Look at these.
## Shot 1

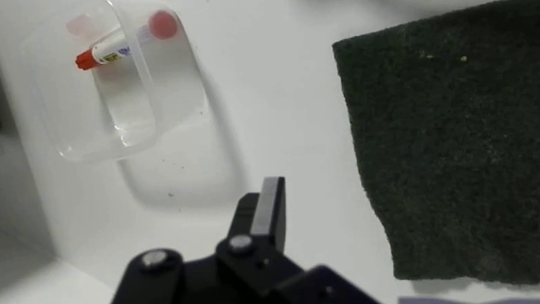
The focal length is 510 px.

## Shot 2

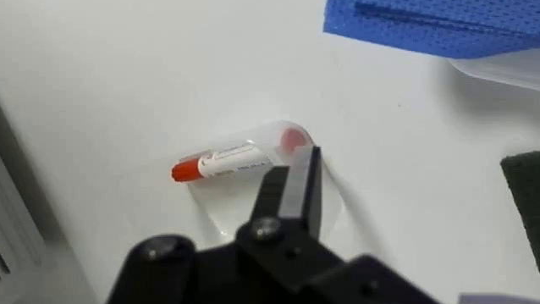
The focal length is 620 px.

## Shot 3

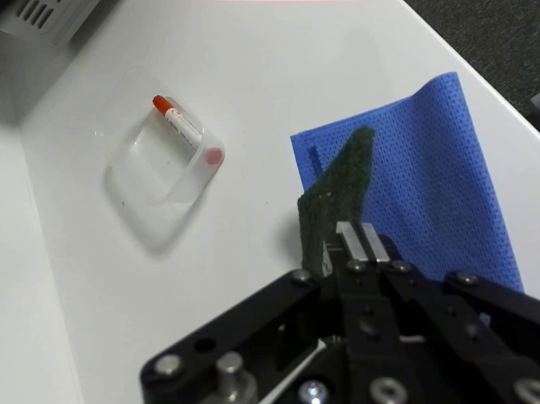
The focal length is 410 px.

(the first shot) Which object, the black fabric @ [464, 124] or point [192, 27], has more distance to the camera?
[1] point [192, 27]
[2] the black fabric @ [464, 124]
1

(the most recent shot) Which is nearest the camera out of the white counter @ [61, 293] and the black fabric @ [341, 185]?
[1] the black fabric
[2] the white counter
1

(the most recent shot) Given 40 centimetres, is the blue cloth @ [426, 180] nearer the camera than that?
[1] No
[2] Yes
2

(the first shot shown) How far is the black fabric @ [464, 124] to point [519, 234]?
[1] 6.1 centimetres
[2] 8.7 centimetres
1

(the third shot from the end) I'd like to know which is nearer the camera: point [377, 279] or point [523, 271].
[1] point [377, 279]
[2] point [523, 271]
2

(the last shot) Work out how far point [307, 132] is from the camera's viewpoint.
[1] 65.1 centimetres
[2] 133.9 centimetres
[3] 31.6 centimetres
3

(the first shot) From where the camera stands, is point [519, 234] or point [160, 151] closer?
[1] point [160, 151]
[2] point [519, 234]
2

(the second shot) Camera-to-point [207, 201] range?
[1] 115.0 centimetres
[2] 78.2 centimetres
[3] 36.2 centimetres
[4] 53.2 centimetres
4

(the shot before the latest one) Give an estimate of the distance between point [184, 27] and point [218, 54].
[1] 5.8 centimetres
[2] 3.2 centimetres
2

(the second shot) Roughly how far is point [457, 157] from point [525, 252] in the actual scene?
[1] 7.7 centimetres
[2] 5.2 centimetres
1

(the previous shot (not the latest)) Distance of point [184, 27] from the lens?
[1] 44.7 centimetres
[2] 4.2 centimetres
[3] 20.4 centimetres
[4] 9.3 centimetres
1

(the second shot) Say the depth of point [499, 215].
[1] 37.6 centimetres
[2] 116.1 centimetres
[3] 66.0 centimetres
1

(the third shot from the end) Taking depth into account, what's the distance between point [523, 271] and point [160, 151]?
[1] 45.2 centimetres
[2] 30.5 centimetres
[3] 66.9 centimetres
2

